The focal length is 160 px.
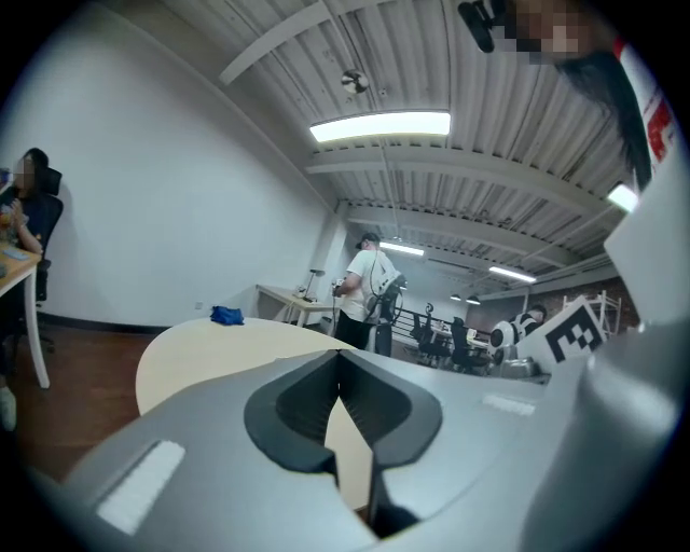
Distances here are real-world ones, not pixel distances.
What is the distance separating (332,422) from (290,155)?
2566 mm

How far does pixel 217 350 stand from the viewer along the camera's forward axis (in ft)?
1.425

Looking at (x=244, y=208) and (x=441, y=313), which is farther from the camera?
(x=441, y=313)

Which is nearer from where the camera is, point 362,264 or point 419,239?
point 362,264

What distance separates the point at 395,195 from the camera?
8.311 ft

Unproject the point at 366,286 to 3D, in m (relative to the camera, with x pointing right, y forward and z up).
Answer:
(0.197, 1.288, -0.090)

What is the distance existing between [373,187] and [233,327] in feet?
8.940

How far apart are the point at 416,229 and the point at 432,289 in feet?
6.406

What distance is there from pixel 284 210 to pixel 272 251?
60.0 cm

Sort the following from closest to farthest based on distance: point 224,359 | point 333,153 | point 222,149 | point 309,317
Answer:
point 224,359 < point 222,149 < point 333,153 < point 309,317

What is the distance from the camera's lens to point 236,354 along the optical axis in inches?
18.51

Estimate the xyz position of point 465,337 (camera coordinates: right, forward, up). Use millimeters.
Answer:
(2105, 2272, -1074)

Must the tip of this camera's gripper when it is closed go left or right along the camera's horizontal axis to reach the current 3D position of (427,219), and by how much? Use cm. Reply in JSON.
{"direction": "right", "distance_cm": 152.6}

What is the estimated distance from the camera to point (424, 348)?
236.7cm

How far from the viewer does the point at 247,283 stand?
1.927 metres

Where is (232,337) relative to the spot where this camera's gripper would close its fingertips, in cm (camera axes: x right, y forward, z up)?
(-44.9, 45.1, -20.2)

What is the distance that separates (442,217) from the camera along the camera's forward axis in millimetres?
2509

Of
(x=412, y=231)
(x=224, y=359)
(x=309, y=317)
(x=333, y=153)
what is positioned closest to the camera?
(x=224, y=359)

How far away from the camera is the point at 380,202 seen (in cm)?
286.0

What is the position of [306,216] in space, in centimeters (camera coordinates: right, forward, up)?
(-56.9, 254.2, 96.7)

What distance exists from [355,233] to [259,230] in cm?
263.8

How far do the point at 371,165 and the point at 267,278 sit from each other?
2027mm

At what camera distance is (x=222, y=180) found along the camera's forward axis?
1294 millimetres

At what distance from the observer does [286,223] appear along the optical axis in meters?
2.221

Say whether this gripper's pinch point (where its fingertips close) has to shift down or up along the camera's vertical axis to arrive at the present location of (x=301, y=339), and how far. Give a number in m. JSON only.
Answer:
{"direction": "down", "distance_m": 0.288}

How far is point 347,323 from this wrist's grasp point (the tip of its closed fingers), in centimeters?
128.7

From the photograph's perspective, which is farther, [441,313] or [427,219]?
[441,313]
